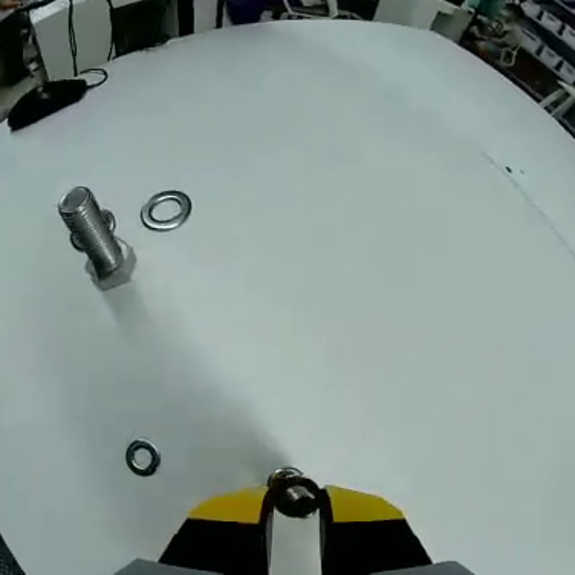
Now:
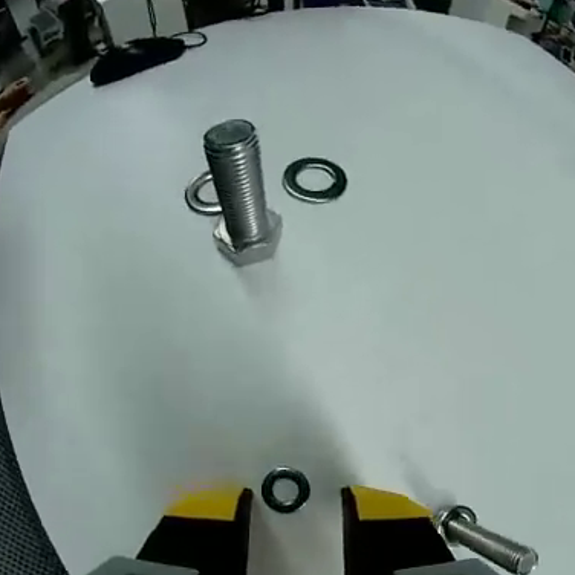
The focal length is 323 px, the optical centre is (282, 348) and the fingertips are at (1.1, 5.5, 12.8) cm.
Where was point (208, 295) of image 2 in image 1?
[86, 316]
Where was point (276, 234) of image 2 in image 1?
[129, 262]
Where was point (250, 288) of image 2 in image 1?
[114, 307]
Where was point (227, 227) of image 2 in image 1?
[92, 261]
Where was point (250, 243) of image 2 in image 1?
[111, 271]
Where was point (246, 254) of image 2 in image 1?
[109, 280]
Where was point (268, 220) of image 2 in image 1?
[121, 252]
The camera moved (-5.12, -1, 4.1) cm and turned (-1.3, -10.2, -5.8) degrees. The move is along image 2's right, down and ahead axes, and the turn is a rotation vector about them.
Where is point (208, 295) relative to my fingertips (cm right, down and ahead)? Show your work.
Match in image 1: (86, 316)
Lens distortion: too large to triangulate
Depth ≈ 14.9 cm
Right of the camera = (x − centre x) × depth ÷ focal length = (208 − 282) × 14.9 ÷ 323 = -3.4 cm
Down from the camera = (y − centre y) × depth ÷ focal length = (295 − 348) × 14.9 ÷ 323 = -2.4 cm
Offset = (right, down, depth) − fingertips = (-3.4, -2.4, 14.9) − (1.1, 5.5, 12.8) = (-4.5, -7.9, 2.1) cm
Between the fingers? no
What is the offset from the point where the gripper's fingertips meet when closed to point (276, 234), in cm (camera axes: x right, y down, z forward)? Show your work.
Match in image 1: (129, 262)
Lens distortion: too large to triangulate
Depth ≈ 14.5 cm
Right of the camera ≈ -0.3 cm
Down from the camera ≈ -5.3 cm
Offset = (right, down, depth) − fingertips = (-0.3, -5.3, 14.5) − (1.1, 5.5, 12.8) = (-1.4, -10.8, 1.7) cm
Between the fingers? no
